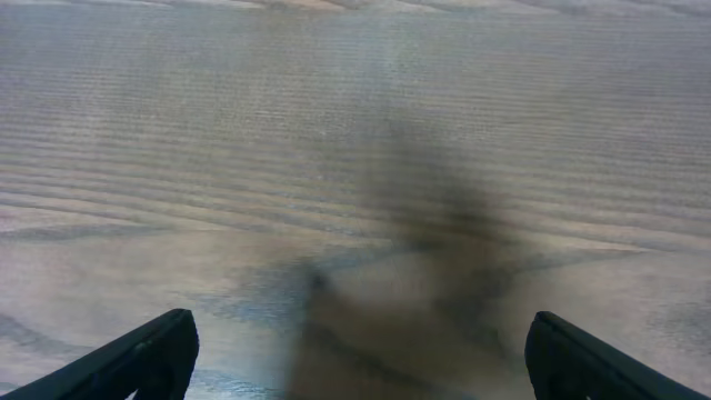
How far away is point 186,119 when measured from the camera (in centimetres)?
22.5

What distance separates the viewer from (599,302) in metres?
0.17

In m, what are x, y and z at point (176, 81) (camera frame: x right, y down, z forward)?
(-0.122, -0.080, 0.240)

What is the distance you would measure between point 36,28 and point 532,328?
0.37 meters

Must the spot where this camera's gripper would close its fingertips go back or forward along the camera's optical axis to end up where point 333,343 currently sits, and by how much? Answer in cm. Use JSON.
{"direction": "forward", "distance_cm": 7.0}

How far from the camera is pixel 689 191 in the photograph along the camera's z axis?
0.20 metres

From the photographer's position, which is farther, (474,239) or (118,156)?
(118,156)

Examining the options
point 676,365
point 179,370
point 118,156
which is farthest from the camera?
point 118,156

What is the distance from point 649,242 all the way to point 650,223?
0.036ft

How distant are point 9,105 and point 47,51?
0.05 m

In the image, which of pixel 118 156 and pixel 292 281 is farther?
pixel 118 156

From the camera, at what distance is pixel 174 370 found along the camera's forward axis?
86mm

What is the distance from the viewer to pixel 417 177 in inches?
7.98

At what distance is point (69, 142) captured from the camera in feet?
0.72

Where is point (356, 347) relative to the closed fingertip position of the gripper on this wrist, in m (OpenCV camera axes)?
(0.000, 0.033, 0.069)

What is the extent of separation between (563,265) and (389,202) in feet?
0.30

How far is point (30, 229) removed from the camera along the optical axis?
195 mm

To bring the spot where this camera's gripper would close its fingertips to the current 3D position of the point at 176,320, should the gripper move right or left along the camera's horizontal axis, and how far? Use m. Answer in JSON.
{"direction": "left", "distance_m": 0.043}

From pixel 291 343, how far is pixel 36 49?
28.2cm

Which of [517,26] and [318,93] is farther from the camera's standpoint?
[517,26]

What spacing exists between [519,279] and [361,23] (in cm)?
20.1

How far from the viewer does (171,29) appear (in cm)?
26.2

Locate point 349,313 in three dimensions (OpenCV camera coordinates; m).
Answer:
(-0.004, 0.054, 0.171)

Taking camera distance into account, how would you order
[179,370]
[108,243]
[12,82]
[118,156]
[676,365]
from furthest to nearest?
1. [12,82]
2. [118,156]
3. [108,243]
4. [676,365]
5. [179,370]

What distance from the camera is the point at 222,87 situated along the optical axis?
0.24 metres

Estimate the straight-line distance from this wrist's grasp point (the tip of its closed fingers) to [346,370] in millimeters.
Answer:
77

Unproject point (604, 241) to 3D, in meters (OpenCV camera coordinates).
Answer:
(0.126, 0.021, 0.183)
